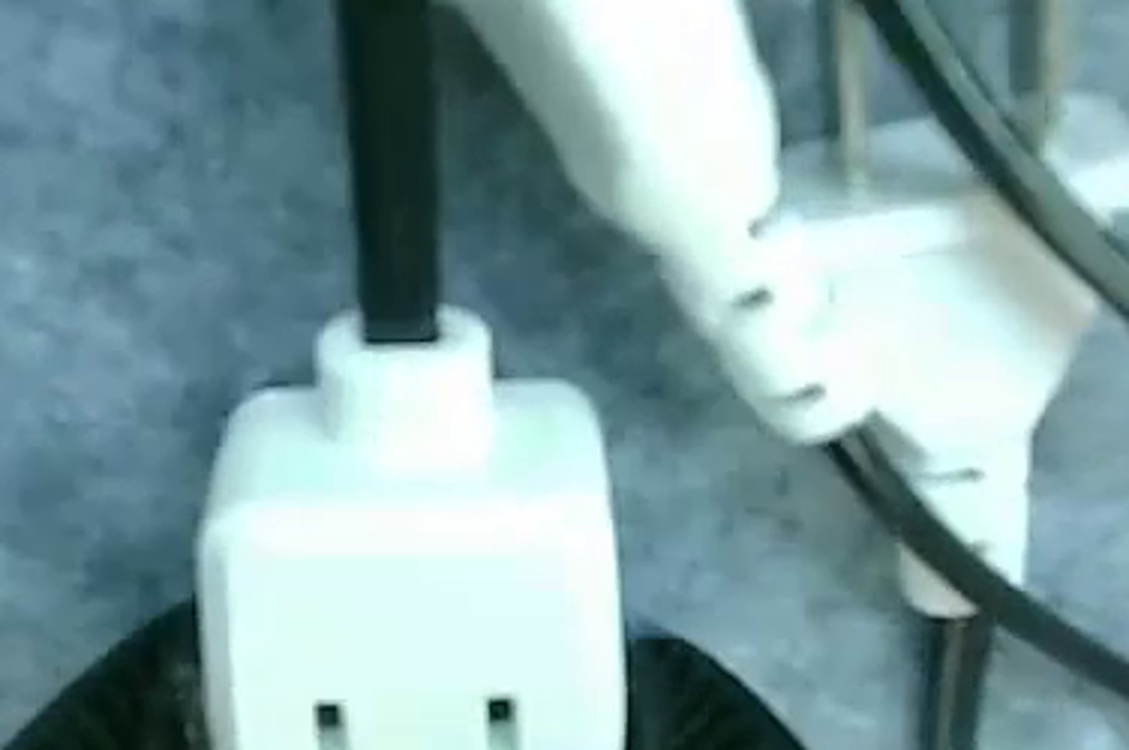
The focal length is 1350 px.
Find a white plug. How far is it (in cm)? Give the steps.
Pixel: (409, 577)
Edge pixels: (206, 663), (619, 640)
Size in pixels = sqrt((619 - 206)^2 + (663 - 640)^2) = 414 px
Actual size ≈ 2.9 cm
Depth = focal length * actual size / size in pixels = 1350 * 2.9 / 414 = 9.5 cm
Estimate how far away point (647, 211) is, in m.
0.08
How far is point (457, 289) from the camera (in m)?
0.10
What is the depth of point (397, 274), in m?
0.08
